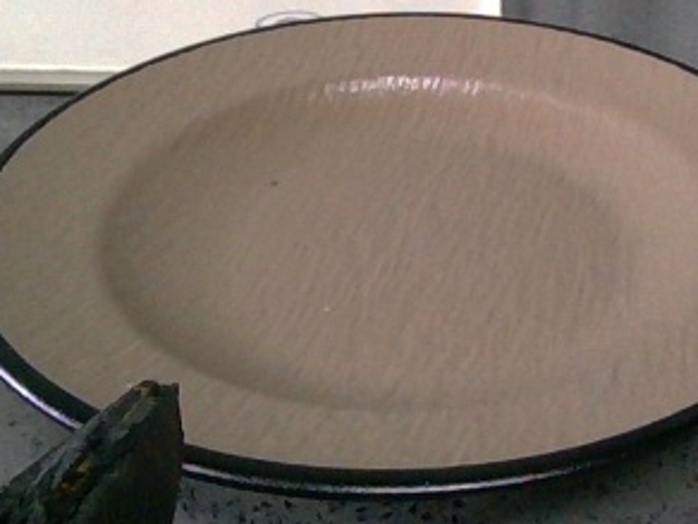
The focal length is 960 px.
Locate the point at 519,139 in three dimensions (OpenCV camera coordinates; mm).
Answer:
(57, -40, 309)

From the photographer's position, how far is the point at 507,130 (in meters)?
0.312

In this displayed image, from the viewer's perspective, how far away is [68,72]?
0.415 metres

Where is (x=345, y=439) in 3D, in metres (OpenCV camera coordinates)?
(0.000, 0.032, 0.180)

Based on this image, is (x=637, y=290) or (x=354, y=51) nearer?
(x=637, y=290)

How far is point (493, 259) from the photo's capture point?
0.268 metres

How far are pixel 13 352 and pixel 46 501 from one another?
124 mm

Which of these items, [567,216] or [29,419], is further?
[567,216]

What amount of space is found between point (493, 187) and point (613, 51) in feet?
0.216

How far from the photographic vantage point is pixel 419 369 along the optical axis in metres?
0.233

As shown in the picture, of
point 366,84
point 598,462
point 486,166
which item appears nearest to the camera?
point 598,462

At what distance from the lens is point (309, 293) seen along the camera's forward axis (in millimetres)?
257

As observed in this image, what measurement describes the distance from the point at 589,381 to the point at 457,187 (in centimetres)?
11.6

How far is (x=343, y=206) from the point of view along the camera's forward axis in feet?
0.953

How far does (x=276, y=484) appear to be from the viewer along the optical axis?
0.167 metres

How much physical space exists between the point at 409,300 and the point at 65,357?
90 millimetres

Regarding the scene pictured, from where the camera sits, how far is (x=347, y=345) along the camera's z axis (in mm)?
241

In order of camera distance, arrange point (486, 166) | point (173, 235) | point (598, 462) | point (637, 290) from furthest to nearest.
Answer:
point (486, 166)
point (173, 235)
point (637, 290)
point (598, 462)

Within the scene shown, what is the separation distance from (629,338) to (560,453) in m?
0.073

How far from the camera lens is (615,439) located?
0.555ft

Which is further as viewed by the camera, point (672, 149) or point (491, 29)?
point (491, 29)

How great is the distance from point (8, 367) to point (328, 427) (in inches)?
2.52

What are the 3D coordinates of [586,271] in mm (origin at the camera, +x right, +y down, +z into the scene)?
(66, 3, 259)
